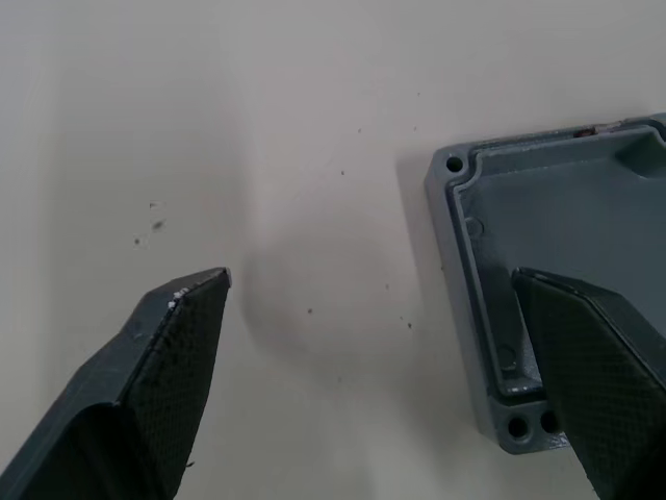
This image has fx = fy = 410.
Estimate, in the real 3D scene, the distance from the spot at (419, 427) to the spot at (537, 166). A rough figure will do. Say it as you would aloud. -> seventy-six millimetres
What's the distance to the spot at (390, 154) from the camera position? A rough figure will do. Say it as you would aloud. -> one hundred twenty-one millimetres
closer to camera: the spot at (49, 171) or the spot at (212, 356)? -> the spot at (212, 356)
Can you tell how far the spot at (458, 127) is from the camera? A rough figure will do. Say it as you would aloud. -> one hundred twenty-one millimetres
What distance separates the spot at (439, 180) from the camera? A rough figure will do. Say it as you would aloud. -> one hundred three millimetres
